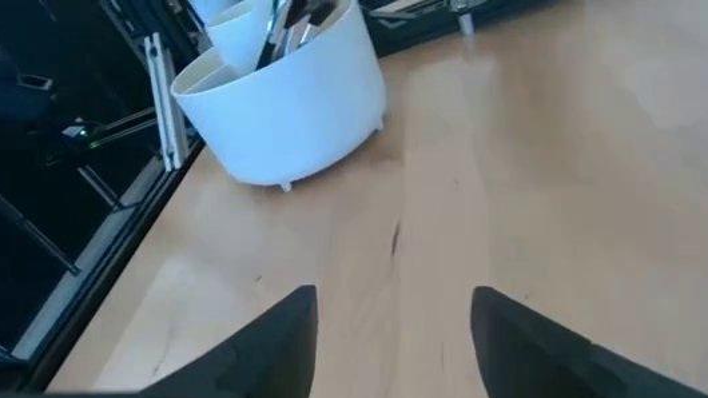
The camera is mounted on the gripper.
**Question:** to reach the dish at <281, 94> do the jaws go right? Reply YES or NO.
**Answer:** NO

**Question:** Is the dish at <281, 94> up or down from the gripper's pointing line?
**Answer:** You'd move up.

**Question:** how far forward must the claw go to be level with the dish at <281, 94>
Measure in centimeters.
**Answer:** The dish at <281, 94> is 18.9 centimeters ahead.

